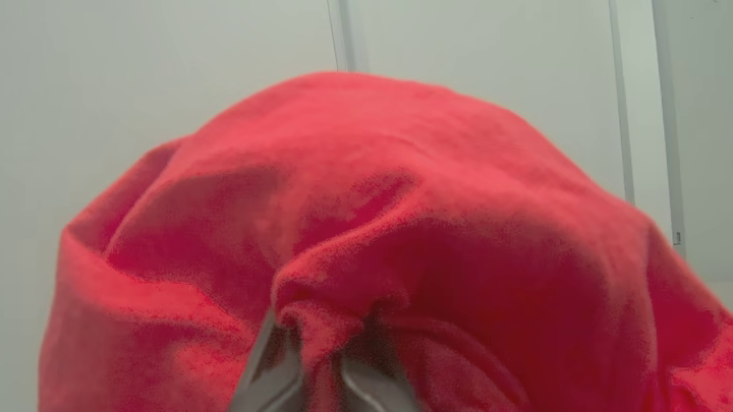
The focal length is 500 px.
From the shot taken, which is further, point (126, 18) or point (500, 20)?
point (500, 20)

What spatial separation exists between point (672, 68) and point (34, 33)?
128.2 cm

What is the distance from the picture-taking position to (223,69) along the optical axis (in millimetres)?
681

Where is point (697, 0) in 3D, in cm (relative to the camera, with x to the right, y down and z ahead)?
(76.0, -47.3, 120.4)

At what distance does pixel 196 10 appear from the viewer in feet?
2.152

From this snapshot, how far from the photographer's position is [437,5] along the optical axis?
3.029 ft

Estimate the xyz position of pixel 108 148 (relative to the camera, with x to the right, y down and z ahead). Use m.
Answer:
(-0.307, -0.069, 0.573)

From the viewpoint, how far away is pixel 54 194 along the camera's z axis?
531 millimetres

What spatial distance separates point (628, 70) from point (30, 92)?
1.296 metres

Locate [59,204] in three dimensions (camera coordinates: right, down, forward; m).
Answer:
(-0.345, -0.002, 0.533)

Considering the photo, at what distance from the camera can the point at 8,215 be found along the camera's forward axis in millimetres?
498

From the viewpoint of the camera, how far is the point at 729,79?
118.8 centimetres

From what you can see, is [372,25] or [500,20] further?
[500,20]

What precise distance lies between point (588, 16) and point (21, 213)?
124.5 centimetres

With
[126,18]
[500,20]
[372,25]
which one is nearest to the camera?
[126,18]

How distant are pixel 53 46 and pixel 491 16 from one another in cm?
78.8

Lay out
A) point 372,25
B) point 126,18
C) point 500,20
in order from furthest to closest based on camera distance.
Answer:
point 500,20 → point 372,25 → point 126,18

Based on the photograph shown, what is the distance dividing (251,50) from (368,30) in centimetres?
20.9

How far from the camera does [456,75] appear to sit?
3.159 ft

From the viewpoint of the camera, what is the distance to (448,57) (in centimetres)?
94.6

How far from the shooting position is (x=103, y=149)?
56.9 cm

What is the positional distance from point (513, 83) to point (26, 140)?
2.921ft
